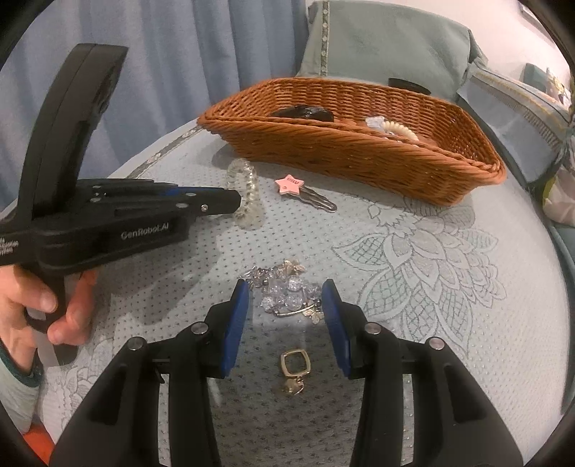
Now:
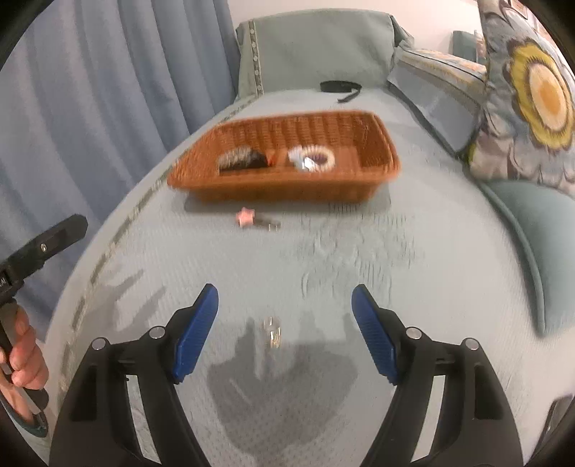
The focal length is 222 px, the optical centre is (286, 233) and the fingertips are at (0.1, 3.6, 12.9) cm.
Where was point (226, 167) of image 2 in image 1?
[279, 115]
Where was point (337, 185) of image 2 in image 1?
[430, 170]
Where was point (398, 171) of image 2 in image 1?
[503, 174]
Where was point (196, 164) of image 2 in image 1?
[240, 109]
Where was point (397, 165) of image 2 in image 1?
[502, 167]
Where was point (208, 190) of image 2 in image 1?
[249, 138]
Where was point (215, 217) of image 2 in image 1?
[249, 178]
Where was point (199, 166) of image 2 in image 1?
[244, 112]
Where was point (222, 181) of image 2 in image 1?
[271, 125]
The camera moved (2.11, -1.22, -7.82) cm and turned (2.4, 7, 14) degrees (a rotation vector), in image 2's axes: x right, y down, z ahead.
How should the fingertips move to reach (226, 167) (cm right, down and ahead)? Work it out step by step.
Match in image 1: (279, 115)
Lens distortion: too large to triangulate
Estimated depth ≈ 26.7 cm
Right of the camera ≈ -7.6 cm
Down from the camera ≈ -8.4 cm
Offset = (right, down, depth) − fingertips = (-7.6, -8.4, 26.7) − (0.1, 3.6, 12.9) = (-7.7, -12.0, 13.8) cm
Would closing now pinch that exact spot? no
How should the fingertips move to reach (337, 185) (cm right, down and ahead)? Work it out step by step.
Match in image 1: (430, 170)
Lens distortion: too large to triangulate
Estimated depth ≈ 22.2 cm
Right of the camera ≈ 5.3 cm
Down from the camera ≈ -4.9 cm
Offset = (right, down, depth) − fingertips = (5.3, -4.9, 22.2) − (0.1, 3.6, 12.9) = (5.2, -8.5, 9.3) cm
Would closing now pinch that exact spot? no
